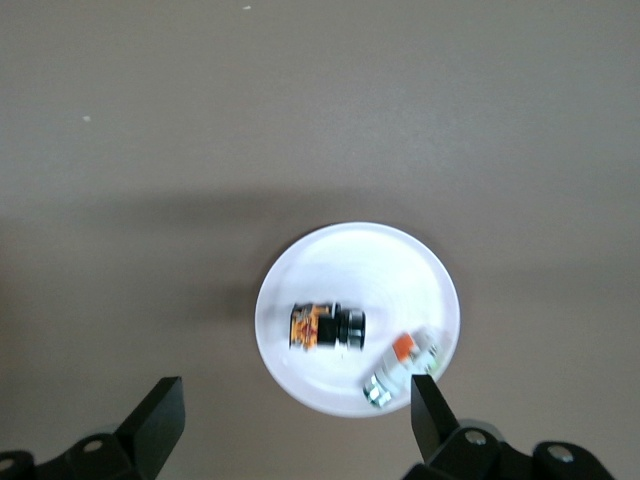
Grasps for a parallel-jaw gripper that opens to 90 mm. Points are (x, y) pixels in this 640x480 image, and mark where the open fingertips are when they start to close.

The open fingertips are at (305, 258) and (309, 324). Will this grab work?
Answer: No

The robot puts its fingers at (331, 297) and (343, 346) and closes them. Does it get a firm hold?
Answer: Yes

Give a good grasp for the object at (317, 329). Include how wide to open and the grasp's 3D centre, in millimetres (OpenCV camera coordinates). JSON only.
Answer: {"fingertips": [[282, 327], [369, 311]], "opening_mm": 82, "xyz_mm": [3, 72, 358]}

